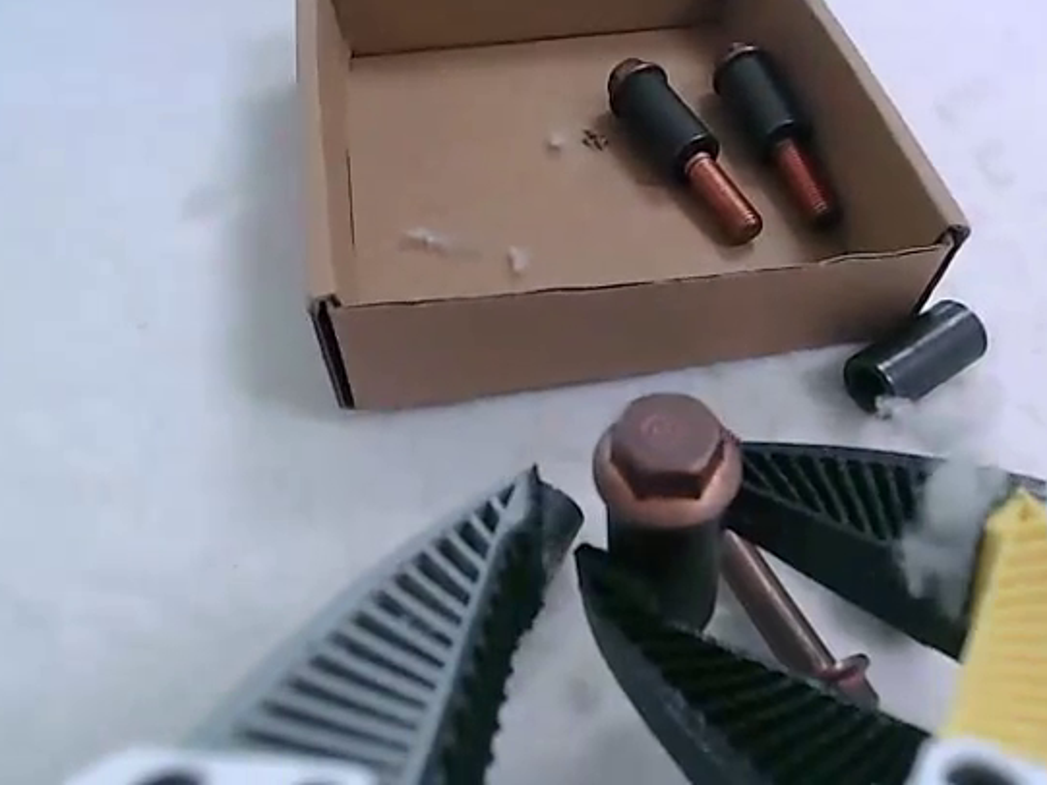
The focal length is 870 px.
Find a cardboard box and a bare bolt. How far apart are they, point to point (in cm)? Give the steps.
Cardboard box: at (612, 343), depth ≈ 21.6 cm
Bare bolt: at (786, 613), depth ≈ 18.1 cm
Offset across the image ≈ 6.5 cm
Depth offset = 21.6 − 18.1 = 3.5 cm
Straight-line distance = √(offset across the image² + depth offset²) = √(6.5² + 3.5²) = 7.4 cm
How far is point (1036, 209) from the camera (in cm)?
27.1
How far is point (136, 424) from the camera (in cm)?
21.6
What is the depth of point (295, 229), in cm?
25.8
